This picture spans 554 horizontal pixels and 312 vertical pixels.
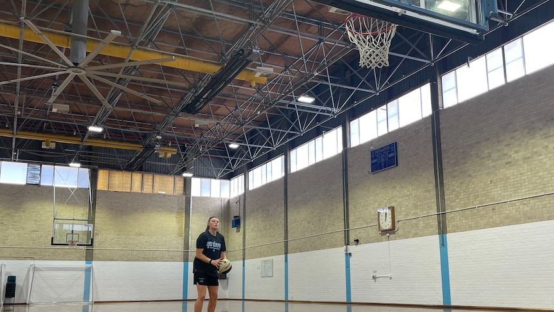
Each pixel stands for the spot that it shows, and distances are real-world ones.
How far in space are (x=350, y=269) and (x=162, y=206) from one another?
1713cm

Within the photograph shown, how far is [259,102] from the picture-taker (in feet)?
86.7

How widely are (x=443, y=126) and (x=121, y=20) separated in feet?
40.9

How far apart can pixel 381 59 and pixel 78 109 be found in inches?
744

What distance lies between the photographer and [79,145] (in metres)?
33.0

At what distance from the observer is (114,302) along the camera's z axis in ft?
105

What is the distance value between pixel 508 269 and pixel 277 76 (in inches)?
510

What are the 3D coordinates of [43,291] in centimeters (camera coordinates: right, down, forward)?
(-1410, 815, 3100)

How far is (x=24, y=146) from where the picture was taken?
31641 millimetres

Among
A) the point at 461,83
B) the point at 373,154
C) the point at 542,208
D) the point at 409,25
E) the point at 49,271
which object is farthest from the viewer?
the point at 49,271

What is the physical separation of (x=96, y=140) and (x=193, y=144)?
593 cm

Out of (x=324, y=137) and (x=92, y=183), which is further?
(x=92, y=183)

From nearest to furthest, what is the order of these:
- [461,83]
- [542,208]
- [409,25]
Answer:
[409,25], [542,208], [461,83]

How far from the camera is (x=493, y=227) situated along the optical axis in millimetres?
16406

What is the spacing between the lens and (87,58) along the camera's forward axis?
1329 centimetres

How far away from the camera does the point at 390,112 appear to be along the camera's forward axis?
21.9 metres

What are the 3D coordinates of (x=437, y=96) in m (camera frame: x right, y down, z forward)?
(6.00, -2.21, 19.20)

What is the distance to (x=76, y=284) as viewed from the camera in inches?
1260

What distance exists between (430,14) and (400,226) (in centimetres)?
1147

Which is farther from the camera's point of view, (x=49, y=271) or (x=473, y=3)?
(x=49, y=271)

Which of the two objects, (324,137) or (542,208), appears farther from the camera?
(324,137)

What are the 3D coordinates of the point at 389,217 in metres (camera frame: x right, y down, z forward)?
(4.58, 2.51, 20.86)

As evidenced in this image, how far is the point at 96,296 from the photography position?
32344 mm
